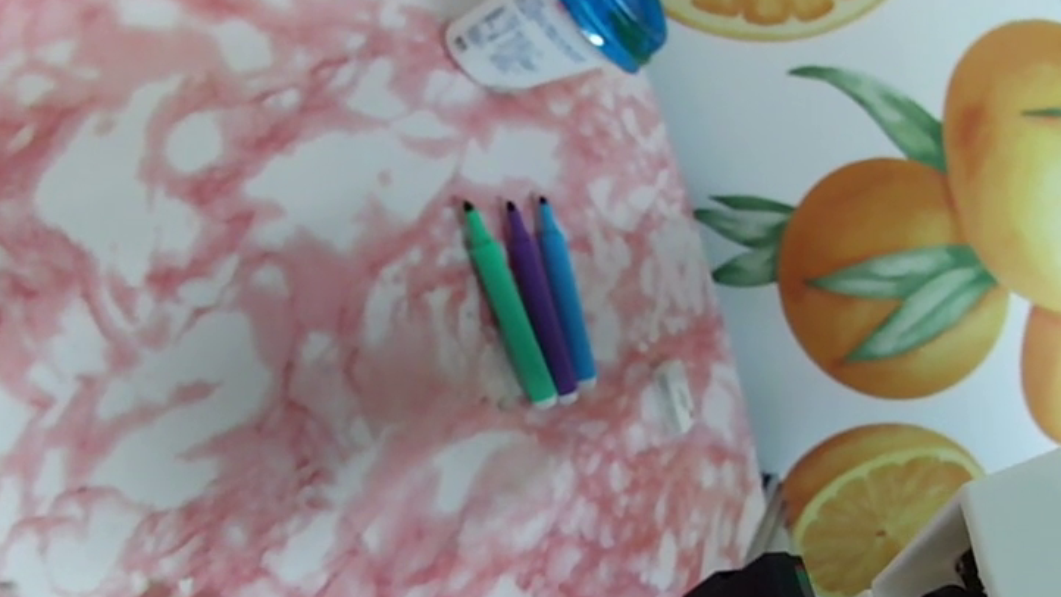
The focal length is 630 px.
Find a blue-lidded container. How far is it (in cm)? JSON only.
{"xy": [584, 9], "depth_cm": 26.9}
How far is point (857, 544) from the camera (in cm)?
71.5
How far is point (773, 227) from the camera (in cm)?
62.2
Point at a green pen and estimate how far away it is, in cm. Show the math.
Position in the image: (487, 255)
Opposite edges: (467, 202), (545, 405)
Apparent span = √((545 − 467)² + (405 − 202)²) = 217 px
Actual span ≈ 12.1 cm
Distance = focal length × actual span / apparent span = 630 × 12.1 / 217 = 35.1 cm
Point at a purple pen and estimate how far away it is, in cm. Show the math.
Position in the image: (523, 249)
Opposite edges: (508, 202), (568, 402)
Apparent span = √((568 − 508)² + (402 − 202)²) = 209 px
Actual span ≈ 12.3 cm
Distance = focal length × actual span / apparent span = 630 × 12.3 / 209 = 37.1 cm
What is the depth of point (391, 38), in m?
0.290
